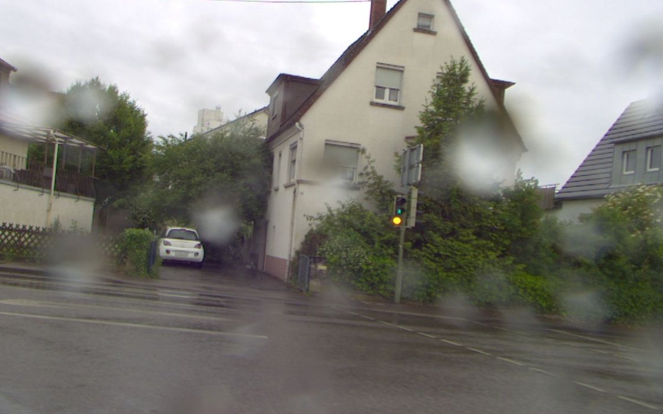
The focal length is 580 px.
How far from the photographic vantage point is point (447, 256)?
17.7 m

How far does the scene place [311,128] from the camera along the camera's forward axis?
1978 centimetres

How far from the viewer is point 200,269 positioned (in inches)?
842

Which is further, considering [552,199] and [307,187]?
[552,199]

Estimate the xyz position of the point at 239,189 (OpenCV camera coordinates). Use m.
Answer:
(-3.66, -0.69, 22.78)

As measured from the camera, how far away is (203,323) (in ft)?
29.6

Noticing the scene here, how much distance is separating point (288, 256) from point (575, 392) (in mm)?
13293

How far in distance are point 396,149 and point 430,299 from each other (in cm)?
558

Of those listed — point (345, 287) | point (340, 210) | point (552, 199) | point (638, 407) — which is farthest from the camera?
point (552, 199)

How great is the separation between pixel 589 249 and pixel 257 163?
477 inches

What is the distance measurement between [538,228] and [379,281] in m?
5.44

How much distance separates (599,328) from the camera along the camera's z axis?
19.3m

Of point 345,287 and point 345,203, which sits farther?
point 345,203

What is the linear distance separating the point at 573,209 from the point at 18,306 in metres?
29.5

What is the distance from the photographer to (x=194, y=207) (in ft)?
74.9

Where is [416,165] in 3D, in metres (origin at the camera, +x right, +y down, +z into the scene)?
(2.36, -1.12, 16.85)

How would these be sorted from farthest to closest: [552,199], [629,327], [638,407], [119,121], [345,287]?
1. [552,199]
2. [119,121]
3. [629,327]
4. [345,287]
5. [638,407]

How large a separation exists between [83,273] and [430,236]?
33.0ft

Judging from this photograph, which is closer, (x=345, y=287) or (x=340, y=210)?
(x=345, y=287)

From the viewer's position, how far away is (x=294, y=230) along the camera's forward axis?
64.5 ft

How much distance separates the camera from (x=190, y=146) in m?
24.0

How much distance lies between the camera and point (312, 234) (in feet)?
64.0

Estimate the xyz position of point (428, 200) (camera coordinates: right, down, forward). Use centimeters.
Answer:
(286, -19, 1799)
